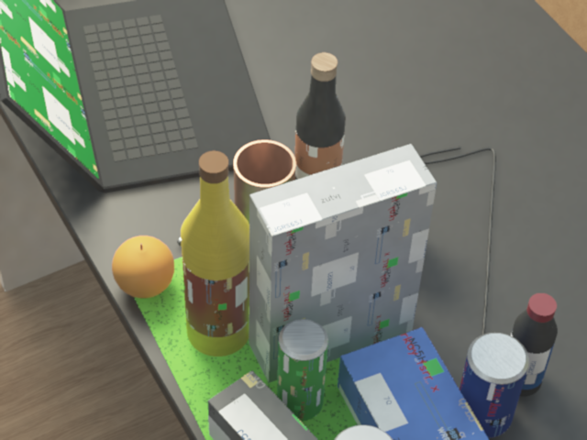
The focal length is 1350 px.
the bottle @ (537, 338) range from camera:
1.48 m
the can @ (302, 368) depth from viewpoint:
1.44 m
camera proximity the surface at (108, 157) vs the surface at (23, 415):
the surface at (108, 157)
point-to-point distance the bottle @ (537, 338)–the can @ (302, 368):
0.26 m
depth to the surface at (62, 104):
1.74 m
